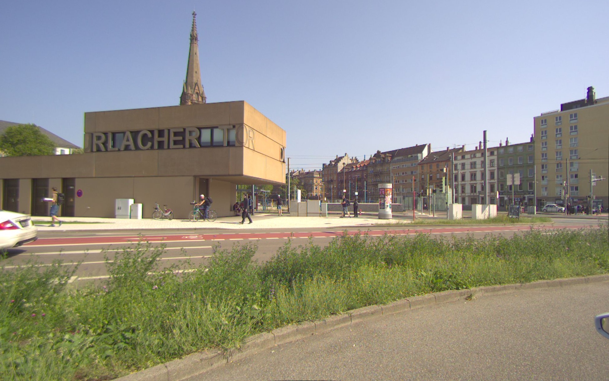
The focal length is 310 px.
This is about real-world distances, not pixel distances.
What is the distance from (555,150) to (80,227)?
94.0m

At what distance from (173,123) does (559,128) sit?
289ft

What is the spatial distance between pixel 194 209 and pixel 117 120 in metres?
9.49

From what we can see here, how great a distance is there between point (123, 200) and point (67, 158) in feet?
21.2

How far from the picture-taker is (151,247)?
29.7 ft

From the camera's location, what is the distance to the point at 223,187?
991 inches

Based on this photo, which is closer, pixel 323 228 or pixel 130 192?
pixel 323 228

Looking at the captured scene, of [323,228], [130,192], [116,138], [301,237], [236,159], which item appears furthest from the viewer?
[116,138]

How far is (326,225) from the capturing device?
18.1 m

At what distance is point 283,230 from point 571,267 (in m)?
10.5

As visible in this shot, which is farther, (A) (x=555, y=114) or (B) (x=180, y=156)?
(A) (x=555, y=114)

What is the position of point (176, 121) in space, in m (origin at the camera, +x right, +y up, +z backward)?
(-8.87, 4.66, -21.30)

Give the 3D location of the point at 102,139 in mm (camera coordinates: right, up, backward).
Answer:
(-15097, 3808, -23103)

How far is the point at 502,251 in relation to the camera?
6.23 m

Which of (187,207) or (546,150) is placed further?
(546,150)

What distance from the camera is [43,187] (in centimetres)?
2451

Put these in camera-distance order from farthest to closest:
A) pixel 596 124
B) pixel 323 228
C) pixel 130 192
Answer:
pixel 596 124 → pixel 130 192 → pixel 323 228

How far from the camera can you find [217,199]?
2410 cm

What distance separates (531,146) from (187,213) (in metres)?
88.6

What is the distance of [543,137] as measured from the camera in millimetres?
77587

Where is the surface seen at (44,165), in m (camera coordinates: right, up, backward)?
(-20.12, 1.97, -23.94)

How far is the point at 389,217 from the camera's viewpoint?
24.1 meters

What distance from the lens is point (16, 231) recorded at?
7.43 metres
